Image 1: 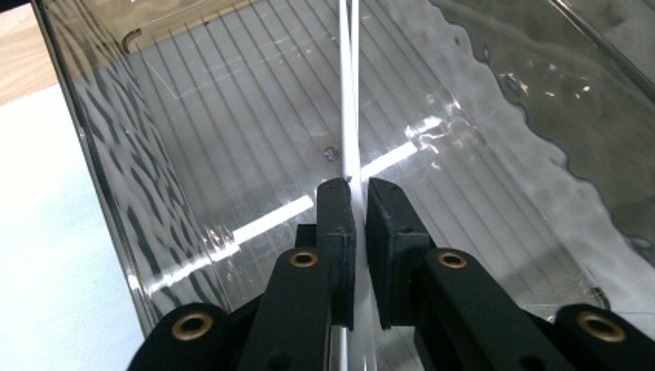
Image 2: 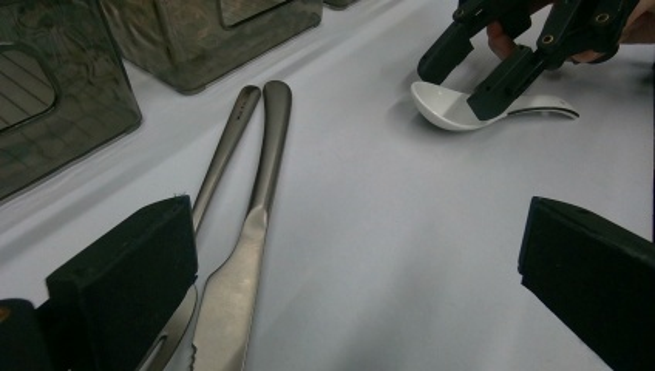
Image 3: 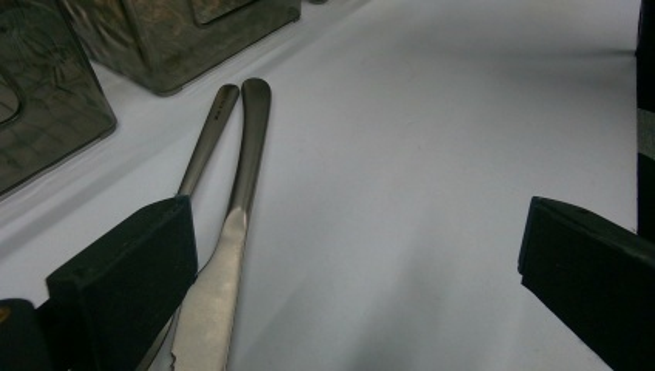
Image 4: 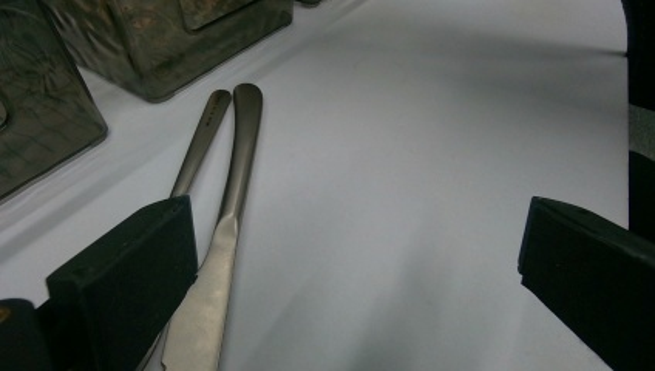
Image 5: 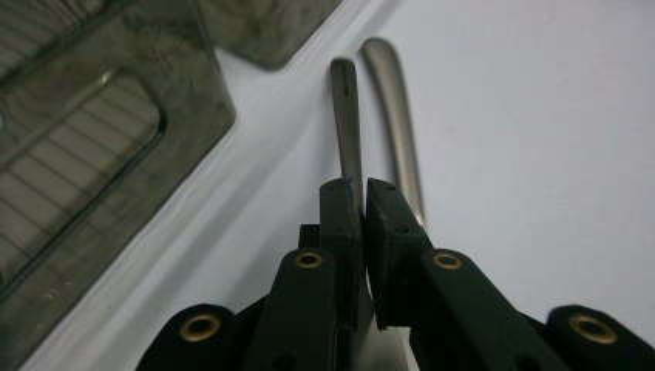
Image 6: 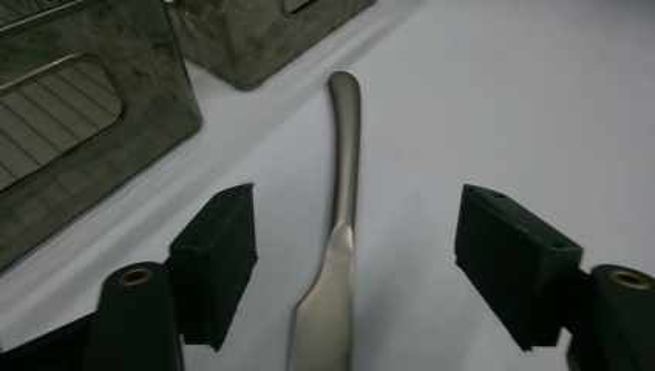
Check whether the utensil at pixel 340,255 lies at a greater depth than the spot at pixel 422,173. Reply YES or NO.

NO

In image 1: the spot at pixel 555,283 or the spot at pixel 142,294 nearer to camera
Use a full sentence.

Between the spot at pixel 142,294 and the spot at pixel 555,283, the nearer to the camera turns out to be the spot at pixel 142,294.

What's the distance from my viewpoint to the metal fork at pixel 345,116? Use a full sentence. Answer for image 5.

The image puts the metal fork at pixel 345,116 at a depth of 0.162 meters.

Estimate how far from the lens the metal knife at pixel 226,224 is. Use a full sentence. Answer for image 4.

The camera's distance to the metal knife at pixel 226,224 comes out to 0.154 meters.

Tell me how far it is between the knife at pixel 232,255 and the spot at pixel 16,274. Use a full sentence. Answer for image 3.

Between the knife at pixel 232,255 and the spot at pixel 16,274, the distance is 0.084 meters.

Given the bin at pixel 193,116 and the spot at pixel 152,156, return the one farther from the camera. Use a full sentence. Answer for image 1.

Looking at the bin at pixel 193,116 and the spot at pixel 152,156, the one further back is the bin at pixel 193,116.

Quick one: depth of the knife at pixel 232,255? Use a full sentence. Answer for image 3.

In camera coordinates, the knife at pixel 232,255 has a depth of 0.144 meters.

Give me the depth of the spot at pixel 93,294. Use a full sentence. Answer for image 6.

The estimated depth of the spot at pixel 93,294 from the camera is 0.128 meters.

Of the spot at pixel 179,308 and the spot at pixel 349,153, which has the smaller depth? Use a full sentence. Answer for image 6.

Weighing the spot at pixel 179,308 against the spot at pixel 349,153 for camera distance, the nearer is the spot at pixel 179,308.

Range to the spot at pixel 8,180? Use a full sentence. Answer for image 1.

The spot at pixel 8,180 appears at a camera distance of 0.173 meters.

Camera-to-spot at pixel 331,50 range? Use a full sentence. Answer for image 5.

The camera is separated from the spot at pixel 331,50 by 0.186 meters.

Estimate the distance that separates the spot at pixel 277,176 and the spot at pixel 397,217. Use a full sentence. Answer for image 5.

The spot at pixel 277,176 and the spot at pixel 397,217 sit about 0.080 meters from each other.

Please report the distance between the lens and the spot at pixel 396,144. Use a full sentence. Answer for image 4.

In camera coordinates, the spot at pixel 396,144 has a depth of 0.201 meters.

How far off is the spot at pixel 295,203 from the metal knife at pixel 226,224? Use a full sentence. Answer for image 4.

The real-world distance between the metal knife at pixel 226,224 and the spot at pixel 295,203 is approximately 0.035 meters.

